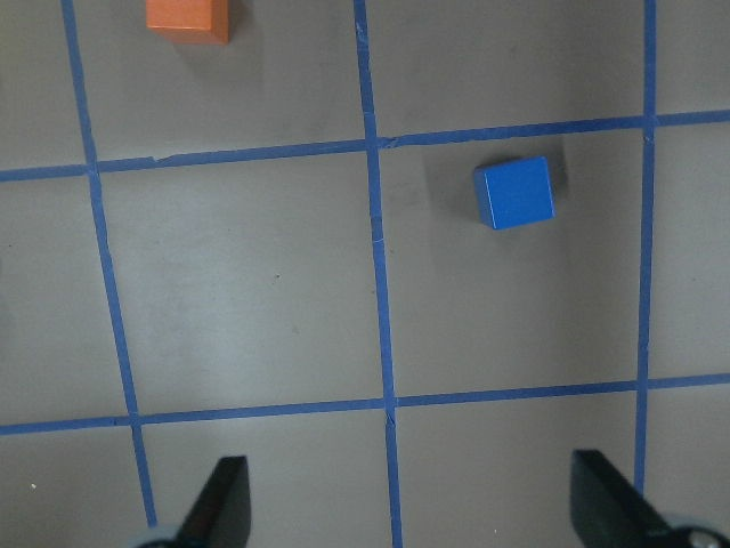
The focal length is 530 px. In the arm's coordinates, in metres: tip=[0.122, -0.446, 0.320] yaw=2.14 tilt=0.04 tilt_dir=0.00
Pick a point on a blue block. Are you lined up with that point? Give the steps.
Blue block: pixel (513, 191)
Spot straight below the gripper: (390, 290)
Offset right in the picture ≈ 0.097 m
Offset up in the picture ≈ 0.087 m
Picture right, in the arm's axes = (cos(yaw), sin(yaw)) = (cos(2.14), sin(2.14)) = (-0.539, 0.842)
Picture up, in the arm's axes = (-sin(yaw), cos(yaw)) = (-0.842, -0.539)
Move = offset right × picture right + offset up × picture up = 0.097 × (-0.539, 0.842) + 0.087 × (-0.842, -0.539) = (-0.126, 0.035) m
Goal = tip + move = (0.122, -0.446) + (-0.126, 0.035) = (-0.004, -0.411) m
Distance to move = √((-0.126)² + 0.035²) = 0.131 m
Lined up (within 0.02 m)? 0.131 ≥ 0.02, so no
